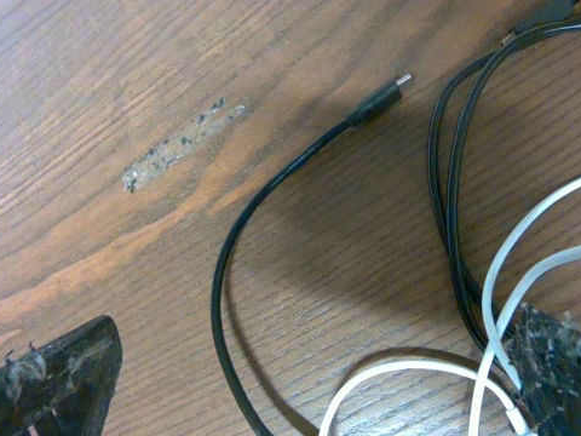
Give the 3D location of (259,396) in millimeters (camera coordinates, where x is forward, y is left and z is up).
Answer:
(172, 13, -78)

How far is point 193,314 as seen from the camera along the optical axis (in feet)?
0.631

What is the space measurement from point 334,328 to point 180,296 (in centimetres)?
8.0

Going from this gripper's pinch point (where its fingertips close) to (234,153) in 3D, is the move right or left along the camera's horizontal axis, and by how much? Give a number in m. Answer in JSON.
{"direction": "left", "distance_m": 0.032}

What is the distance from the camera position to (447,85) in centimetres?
16.5

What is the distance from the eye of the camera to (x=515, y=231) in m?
0.142

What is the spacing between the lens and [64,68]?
264 mm

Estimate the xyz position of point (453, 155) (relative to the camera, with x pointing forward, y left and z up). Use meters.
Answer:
(0.156, -0.066, 0.025)

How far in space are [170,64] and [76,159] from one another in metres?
0.081

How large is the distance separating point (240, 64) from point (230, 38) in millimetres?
19

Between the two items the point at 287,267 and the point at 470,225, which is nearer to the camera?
the point at 470,225

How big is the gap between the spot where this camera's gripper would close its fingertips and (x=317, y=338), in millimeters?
74

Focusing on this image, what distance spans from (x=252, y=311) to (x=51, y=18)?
255 millimetres

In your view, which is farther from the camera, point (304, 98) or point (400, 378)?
point (304, 98)

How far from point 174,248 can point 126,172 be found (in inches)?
2.29

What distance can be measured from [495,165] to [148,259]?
171 mm

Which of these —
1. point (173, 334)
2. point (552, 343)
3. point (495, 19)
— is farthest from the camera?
point (173, 334)

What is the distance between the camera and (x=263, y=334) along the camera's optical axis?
17.6cm

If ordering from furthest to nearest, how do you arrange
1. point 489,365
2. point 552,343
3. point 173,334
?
point 173,334
point 489,365
point 552,343

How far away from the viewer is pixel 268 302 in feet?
0.585

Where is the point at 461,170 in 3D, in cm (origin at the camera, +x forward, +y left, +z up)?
(15.6, -6.9, 1.9)

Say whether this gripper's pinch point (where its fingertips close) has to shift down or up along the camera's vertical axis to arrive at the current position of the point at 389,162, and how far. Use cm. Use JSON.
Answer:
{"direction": "up", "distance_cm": 5.8}

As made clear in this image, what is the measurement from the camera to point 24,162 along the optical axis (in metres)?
0.261

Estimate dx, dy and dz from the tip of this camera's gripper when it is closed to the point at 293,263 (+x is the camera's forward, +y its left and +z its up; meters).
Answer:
(0.082, 0.003, 0.014)

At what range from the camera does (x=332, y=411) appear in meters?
0.156

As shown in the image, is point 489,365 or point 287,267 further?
point 287,267

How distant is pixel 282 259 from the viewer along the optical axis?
0.179 metres
